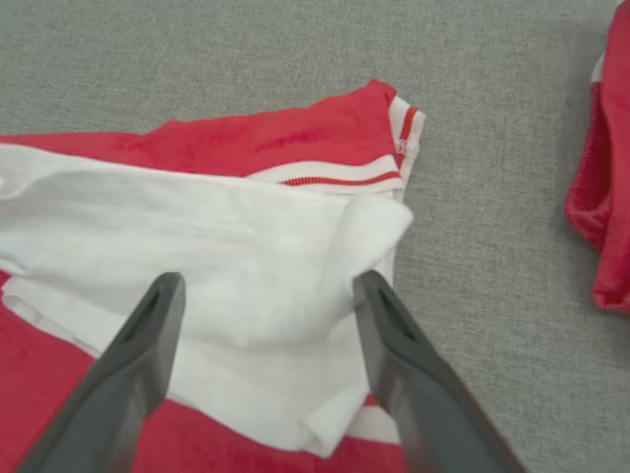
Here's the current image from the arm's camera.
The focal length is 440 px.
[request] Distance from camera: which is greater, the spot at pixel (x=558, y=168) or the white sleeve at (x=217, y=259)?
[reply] spot at pixel (x=558, y=168)
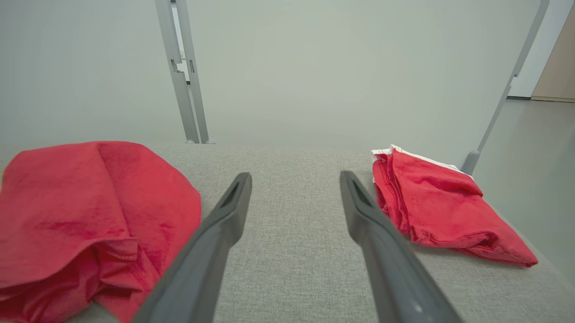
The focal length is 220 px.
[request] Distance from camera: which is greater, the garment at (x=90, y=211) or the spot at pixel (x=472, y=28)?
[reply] spot at pixel (x=472, y=28)
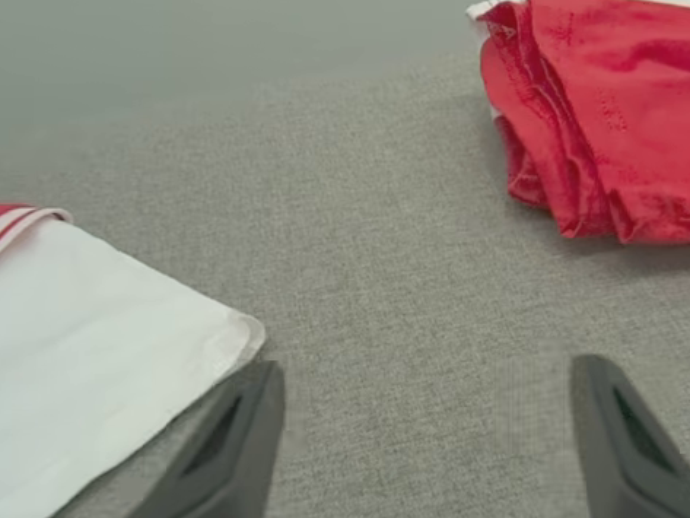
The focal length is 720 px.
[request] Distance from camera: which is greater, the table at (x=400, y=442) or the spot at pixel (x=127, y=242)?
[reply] spot at pixel (x=127, y=242)
